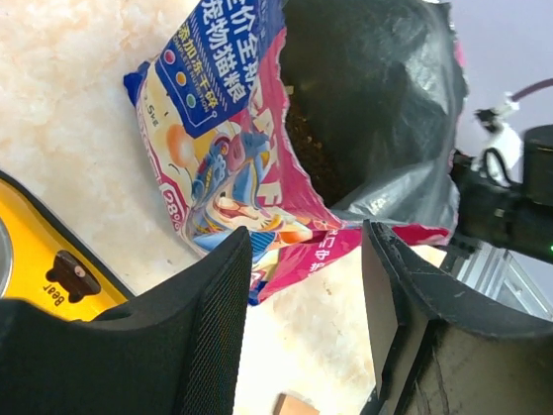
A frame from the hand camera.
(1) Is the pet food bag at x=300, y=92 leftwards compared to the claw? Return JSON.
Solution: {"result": true}
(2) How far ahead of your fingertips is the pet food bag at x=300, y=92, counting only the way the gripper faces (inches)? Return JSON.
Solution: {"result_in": 11.6}
